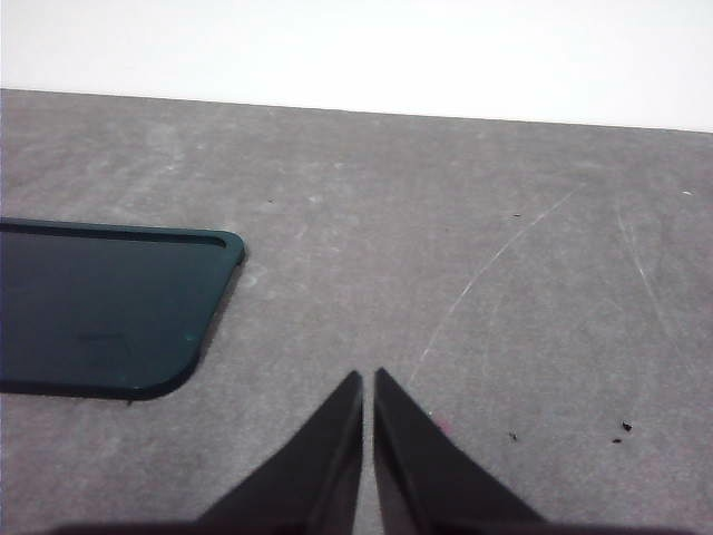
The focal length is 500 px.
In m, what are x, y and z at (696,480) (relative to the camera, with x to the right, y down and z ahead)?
(0.157, 0.102, 0.237)

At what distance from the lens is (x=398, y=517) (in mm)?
88

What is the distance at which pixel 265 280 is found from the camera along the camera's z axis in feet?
1.16

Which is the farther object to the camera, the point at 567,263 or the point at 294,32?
the point at 294,32

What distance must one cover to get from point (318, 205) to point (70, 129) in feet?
1.08

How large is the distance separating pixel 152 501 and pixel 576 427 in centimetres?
20.6

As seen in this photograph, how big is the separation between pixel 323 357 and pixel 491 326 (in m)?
0.11

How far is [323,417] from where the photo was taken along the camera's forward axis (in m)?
0.10

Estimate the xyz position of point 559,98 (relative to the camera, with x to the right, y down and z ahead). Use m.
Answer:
(0.251, -0.217, 0.653)

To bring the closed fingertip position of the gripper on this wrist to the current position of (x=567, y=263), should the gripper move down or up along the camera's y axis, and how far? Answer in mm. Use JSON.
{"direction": "up", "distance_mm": 32}

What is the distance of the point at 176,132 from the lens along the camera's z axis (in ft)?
1.91

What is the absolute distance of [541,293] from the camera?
14.05 inches

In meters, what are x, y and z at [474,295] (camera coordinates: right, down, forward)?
(0.076, 0.021, 0.351)

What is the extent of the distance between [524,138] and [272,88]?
330 mm

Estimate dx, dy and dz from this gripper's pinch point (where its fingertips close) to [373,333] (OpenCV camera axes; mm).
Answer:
(4, 13, 189)

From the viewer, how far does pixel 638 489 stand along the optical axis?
23.2 centimetres

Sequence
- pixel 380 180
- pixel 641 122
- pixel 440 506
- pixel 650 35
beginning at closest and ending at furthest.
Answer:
pixel 440 506 → pixel 380 180 → pixel 650 35 → pixel 641 122

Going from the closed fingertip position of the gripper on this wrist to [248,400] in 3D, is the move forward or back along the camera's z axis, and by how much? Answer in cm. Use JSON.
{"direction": "forward", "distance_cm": 14.0}

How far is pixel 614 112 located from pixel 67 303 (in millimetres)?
655

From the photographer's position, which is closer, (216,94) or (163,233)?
(163,233)

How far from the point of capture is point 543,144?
2.028 ft

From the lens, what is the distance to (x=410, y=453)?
0.08m

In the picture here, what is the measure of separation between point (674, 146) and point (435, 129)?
0.30 metres

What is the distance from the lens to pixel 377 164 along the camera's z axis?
0.54 metres

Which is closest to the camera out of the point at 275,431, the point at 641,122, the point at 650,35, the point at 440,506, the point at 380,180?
the point at 440,506

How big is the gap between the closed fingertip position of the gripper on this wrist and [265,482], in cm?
5.0

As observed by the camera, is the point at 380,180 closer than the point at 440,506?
No
